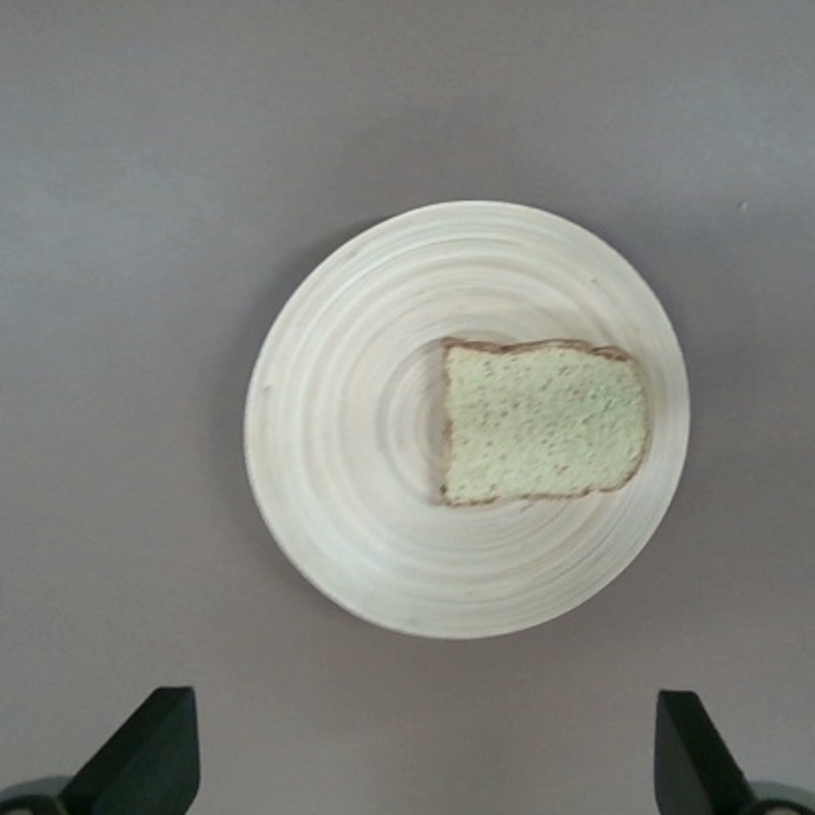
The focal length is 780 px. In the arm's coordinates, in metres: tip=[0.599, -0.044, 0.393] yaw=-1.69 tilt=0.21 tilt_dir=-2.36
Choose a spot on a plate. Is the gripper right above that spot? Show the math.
Plate: at (346, 382)
Spot straight below the gripper: (365, 413)
Gap right in the picture ≈ -0.013 m
Gap up in the picture ≈ 0.023 m
Picture right, in the arm's axes = (cos(yaw), sin(yaw)) = (cos(-1.69), sin(-1.69)) = (-0.119, -0.993)
Picture up, in the arm's axes = (-sin(yaw), cos(yaw)) = (0.993, -0.119)
Move = gap right · picture right + gap up · picture up = -0.013 · (-0.119, -0.993) + 0.023 · (0.993, -0.119) = (0.024, 0.010) m
Target = tip + move = (0.599, -0.044) + (0.024, 0.010) = (0.623, -0.034) m
Length of the move = √(0.024² + 0.010²) = 0.026 m
Lined up (within 0.02 m)? 0.026 ≥ 0.02, so no
